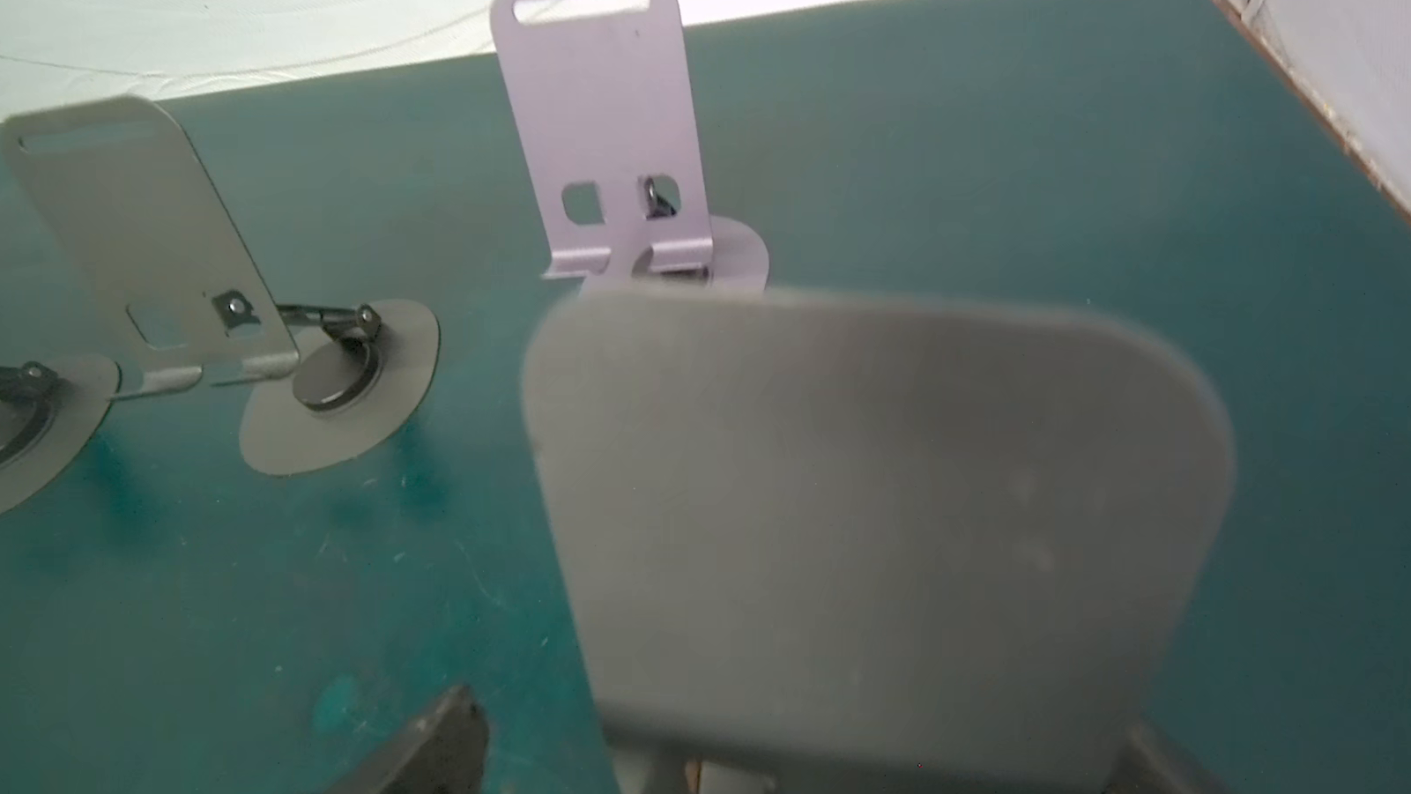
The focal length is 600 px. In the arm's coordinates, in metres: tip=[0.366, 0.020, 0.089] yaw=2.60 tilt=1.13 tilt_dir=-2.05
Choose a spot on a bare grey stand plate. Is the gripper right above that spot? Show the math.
Bare grey stand plate: pixel (289, 437)
Spot straight below the gripper: (803, 778)
Offset right in the image ~ -0.204 m
Offset up in the image ~ 0.114 m
Image right, in the arm's axes = (cos(yaw), sin(yaw)) = (cos(2.60), sin(2.60)) = (-0.857, 0.516)
Image up, in the arm's axes = (-sin(yaw), cos(yaw)) = (-0.516, -0.857)
Move = offset right * image right + offset up * image up = -0.204 * (-0.857, 0.516) + 0.114 * (-0.516, -0.857) = (0.116, -0.203) m
New position = tip + move = (0.366, 0.020) + (0.116, -0.203) = (0.482, -0.183) m
Distance to move = sqrt(0.116**2 + (-0.203)**2) = 0.234 m
Lined up (within 0.02 m)? 0.234 >= 0.02, so no
